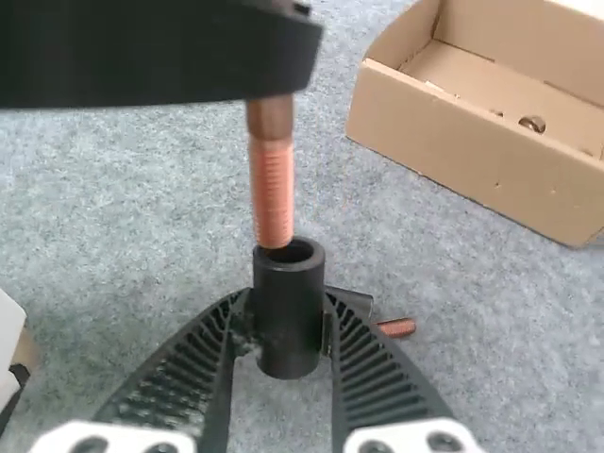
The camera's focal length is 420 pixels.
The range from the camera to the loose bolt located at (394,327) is 24.2 cm.
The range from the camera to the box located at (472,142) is 28.3 cm.
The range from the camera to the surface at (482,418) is 22.6 cm.
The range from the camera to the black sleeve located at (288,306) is 11.1 cm.
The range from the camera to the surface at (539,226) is 29.6 cm.
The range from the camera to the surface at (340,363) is 9.7 cm.
